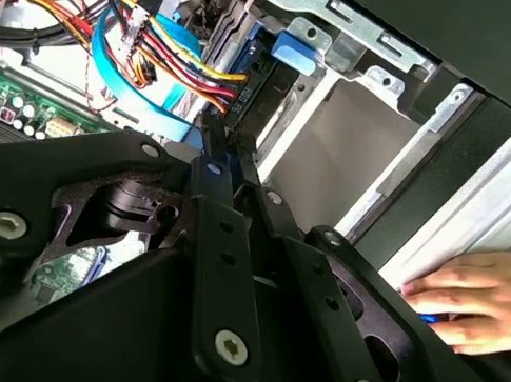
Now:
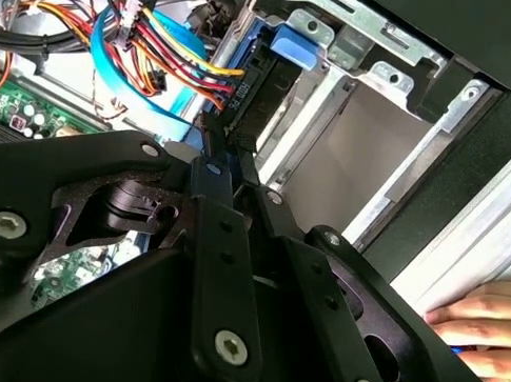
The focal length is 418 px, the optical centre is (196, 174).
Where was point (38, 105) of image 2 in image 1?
[27, 97]
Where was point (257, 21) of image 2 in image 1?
[255, 24]
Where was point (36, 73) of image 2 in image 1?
[23, 63]
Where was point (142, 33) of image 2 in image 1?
[147, 39]
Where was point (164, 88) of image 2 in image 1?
[155, 79]
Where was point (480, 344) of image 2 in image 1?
[452, 312]
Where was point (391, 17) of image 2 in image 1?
[387, 27]
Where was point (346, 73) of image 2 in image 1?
[341, 76]
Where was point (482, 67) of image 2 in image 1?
[467, 74]
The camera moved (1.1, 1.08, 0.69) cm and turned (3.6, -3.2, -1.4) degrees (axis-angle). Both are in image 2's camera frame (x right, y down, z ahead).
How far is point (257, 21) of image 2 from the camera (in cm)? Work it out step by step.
In image 1: (255, 24)
Lens distortion: small
Without the rotation = (255, 24) rotated by (-3.6, 3.2, 1.4) degrees = (281, 53)
Shift in y = 53 - 21 = 32 px
Pixels from centre = 53 - 174 = -121 px
Depth = (focal length × move down - pixels from centre × move ahead) / shift = (418 × 1.08 - (-121) × 0.69) / 32 = (451.44 - (-83.49)) / 32 = 534.93 / 32 = 16.7 cm
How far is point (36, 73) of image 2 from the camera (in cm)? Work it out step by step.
In image 1: (23, 63)
Lens distortion: small
Without the rotation = (23, 63) rotated by (-3.6, 3.2, 1.4) degrees = (54, 89)
Shift in x = 54 - 36 = 18 px
Pixels from centre = 54 - 196 = -142 px
Depth = (focal length × move right - pixels from centre × move ahead) / shift = (418 × 1.1 - (-142) × 0.69) / 18 = (459.8 - (-97.98)) / 18 = 557.78 / 18 = 31.0 cm
